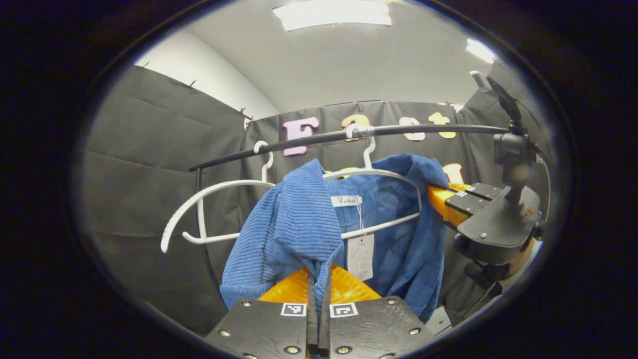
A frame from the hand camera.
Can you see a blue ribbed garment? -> Yep
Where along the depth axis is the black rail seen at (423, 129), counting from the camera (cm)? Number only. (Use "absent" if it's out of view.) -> 22.3
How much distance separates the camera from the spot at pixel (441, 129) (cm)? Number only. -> 21.6
